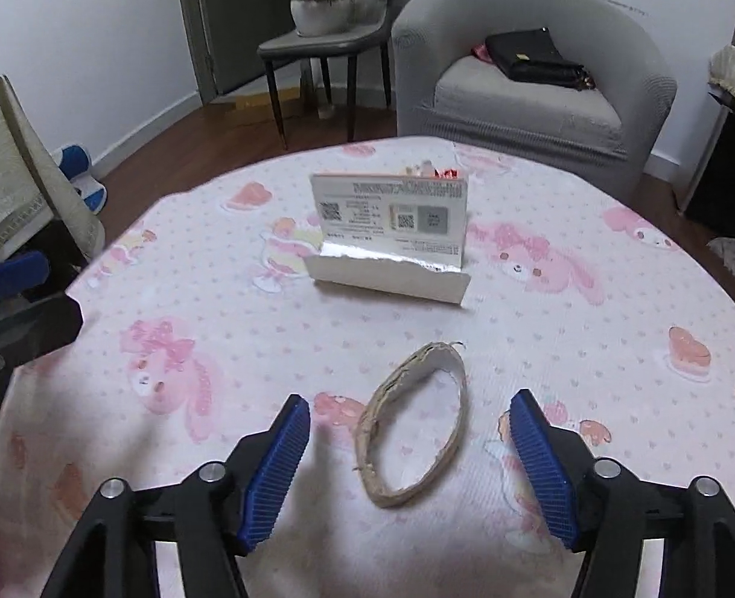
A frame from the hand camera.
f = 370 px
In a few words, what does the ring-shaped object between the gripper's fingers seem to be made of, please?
Cardboard or thick paper
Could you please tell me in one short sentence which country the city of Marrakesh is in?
Marrakesh is in Morocco.
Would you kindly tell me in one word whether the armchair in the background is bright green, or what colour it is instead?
Grey
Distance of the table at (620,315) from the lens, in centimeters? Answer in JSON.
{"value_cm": 15.6}
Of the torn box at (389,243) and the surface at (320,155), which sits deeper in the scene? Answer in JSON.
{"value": "surface at (320,155)"}
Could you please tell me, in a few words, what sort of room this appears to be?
A room in a home
